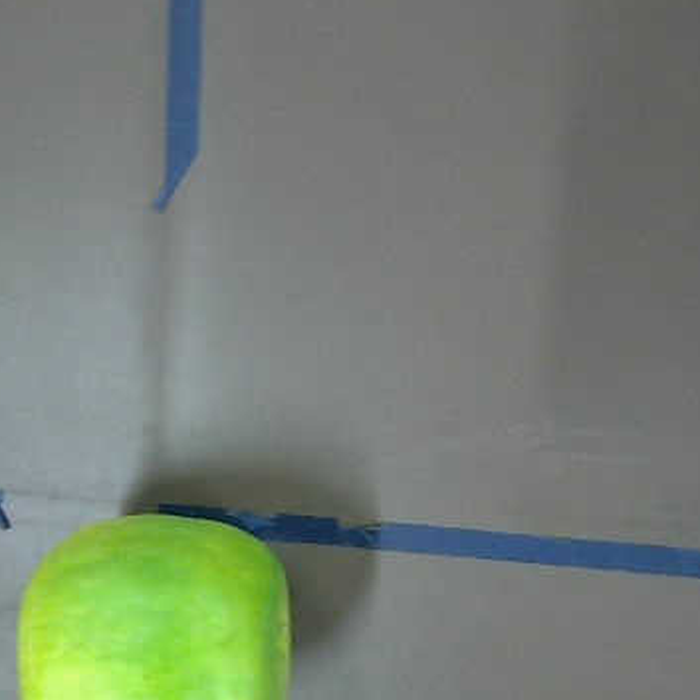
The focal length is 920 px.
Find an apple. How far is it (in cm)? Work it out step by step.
Position in the image: (155, 621)
Edge pixels: (18, 665), (289, 644)
Size in pixels = √((289 - 18)² + (665 - 644)²) = 272 px
Actual size ≈ 7.2 cm
Distance from the camera = focal length · actual size / size in pixels = 920 · 7.2 / 272 = 24.4 cm
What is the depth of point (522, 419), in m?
0.292
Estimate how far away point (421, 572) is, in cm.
30.5
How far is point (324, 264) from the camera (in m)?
0.284
